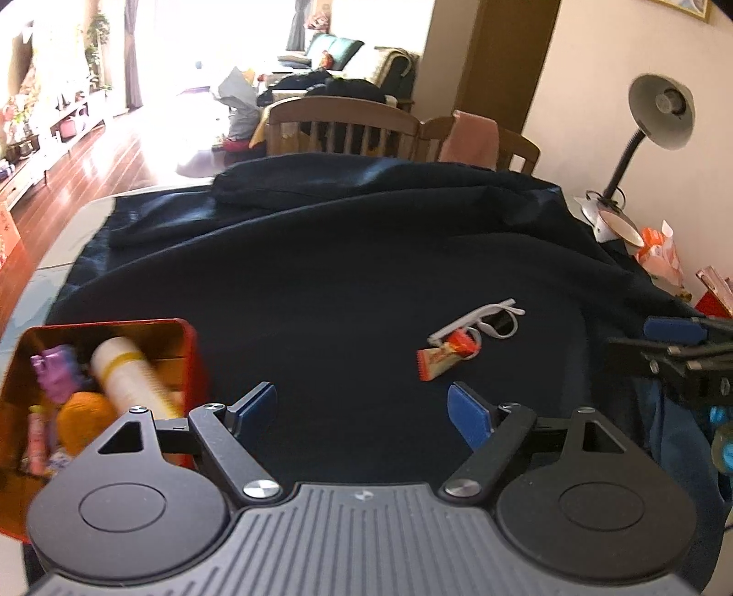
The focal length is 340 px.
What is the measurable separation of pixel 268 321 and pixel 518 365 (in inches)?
10.19

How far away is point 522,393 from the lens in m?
0.307

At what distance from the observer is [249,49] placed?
10.741 feet

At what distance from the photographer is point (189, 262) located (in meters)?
0.326

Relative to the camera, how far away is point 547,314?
1.272 feet

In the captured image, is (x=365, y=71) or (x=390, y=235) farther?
(x=365, y=71)

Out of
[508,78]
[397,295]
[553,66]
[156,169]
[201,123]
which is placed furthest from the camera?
[201,123]

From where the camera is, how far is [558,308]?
396 millimetres

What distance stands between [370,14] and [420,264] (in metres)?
3.026

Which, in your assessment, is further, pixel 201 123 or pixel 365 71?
pixel 201 123

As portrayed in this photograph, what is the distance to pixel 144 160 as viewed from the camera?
218.9 centimetres

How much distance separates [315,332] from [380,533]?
0.285 metres

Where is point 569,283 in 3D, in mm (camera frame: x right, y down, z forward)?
(294, -33, 420)

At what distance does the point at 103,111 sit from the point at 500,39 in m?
3.988

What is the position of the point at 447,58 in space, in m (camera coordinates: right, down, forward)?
(0.525, -1.510, 1.647)

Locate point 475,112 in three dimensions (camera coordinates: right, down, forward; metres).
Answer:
(0.777, -1.317, 1.971)

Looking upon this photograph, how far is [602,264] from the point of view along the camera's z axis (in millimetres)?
408

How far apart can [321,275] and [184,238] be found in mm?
191

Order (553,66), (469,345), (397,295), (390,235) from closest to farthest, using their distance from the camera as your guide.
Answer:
(469,345), (397,295), (390,235), (553,66)

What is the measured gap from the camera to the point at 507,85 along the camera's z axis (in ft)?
6.108

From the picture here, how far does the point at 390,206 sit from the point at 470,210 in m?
0.127

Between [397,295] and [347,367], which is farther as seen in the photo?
[397,295]

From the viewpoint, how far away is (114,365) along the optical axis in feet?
0.683
